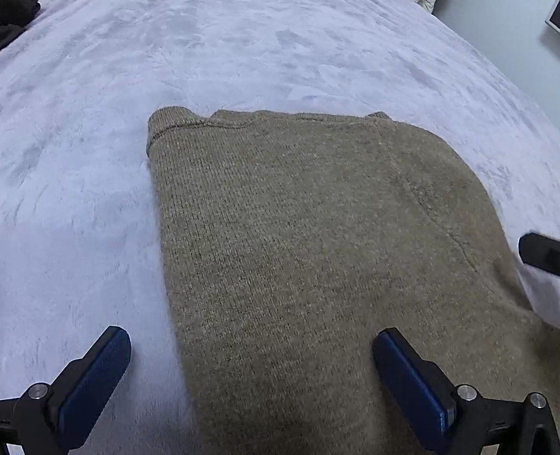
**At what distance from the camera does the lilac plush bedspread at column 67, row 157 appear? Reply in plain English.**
The lilac plush bedspread at column 67, row 157 is at a depth of 6.0 inches.

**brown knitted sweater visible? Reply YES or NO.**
YES

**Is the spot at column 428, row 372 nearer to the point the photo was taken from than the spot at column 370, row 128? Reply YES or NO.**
YES

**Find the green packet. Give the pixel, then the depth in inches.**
I'd need a view that shows the green packet, and this one doesn't.

